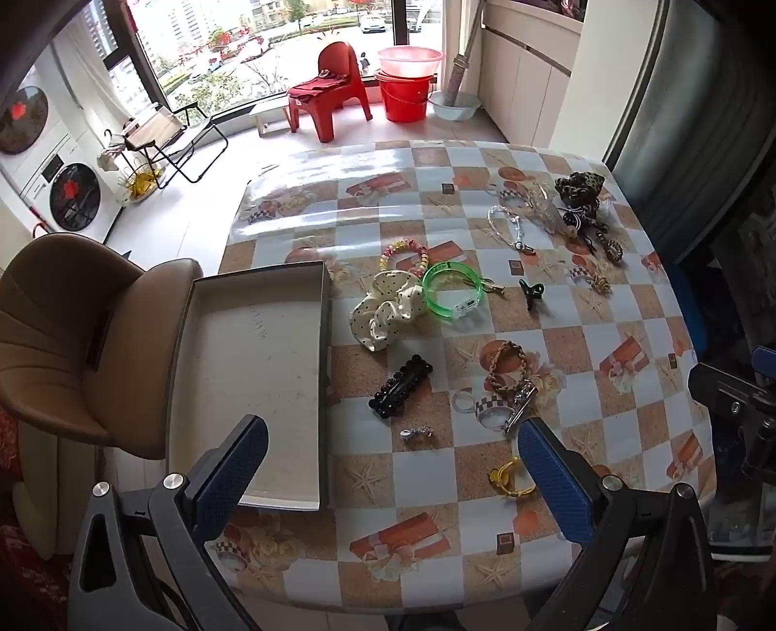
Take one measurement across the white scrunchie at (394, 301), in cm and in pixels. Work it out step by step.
True span ≈ 9.9 cm
Edges: (353, 335), (417, 278)
Span in the image = sqrt((417 - 353)^2 + (335 - 278)^2) = 86 px
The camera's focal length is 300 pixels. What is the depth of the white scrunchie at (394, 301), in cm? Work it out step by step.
Depth = focal length * true span / span in the image = 300 * 9.9 / 86 = 34.5 cm
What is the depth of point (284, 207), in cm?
45.8
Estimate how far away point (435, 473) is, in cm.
29.3
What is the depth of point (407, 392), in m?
0.32
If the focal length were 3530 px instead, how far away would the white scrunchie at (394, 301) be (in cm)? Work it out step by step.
Depth = focal length * true span / span in the image = 3530 * 9.9 / 86 = 406.4 cm
